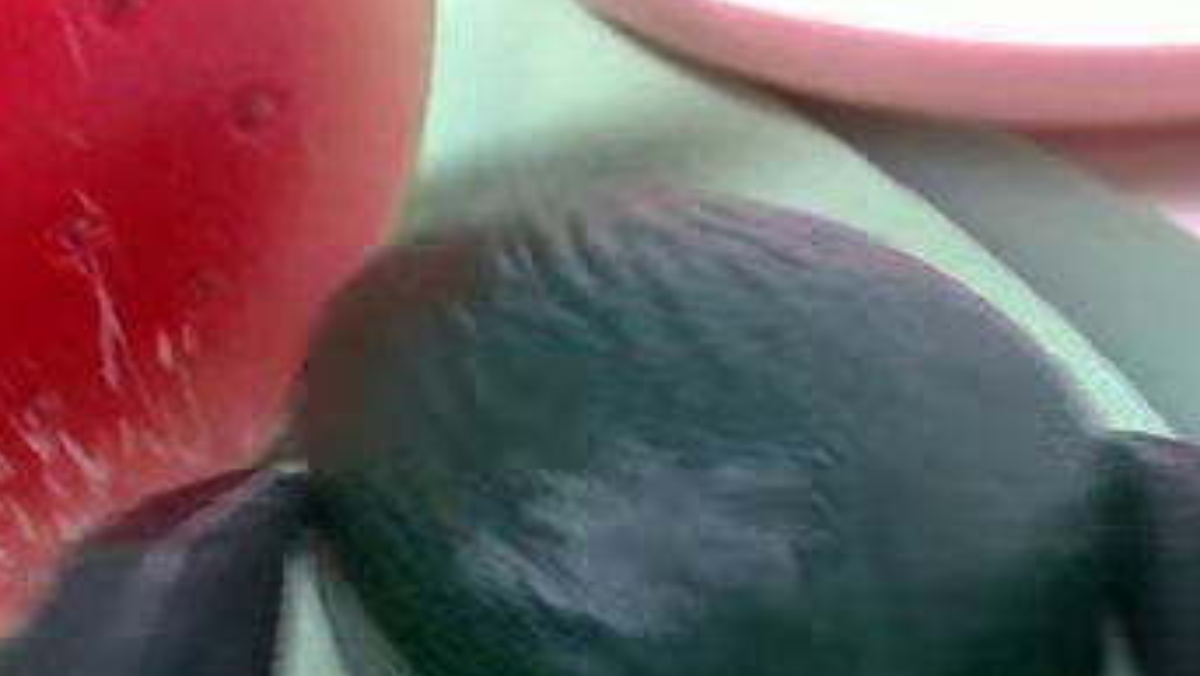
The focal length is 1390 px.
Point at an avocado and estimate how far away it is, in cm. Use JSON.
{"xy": [715, 509], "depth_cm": 8.3}
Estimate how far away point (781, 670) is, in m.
0.078
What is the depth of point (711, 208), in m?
0.108
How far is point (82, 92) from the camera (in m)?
0.117
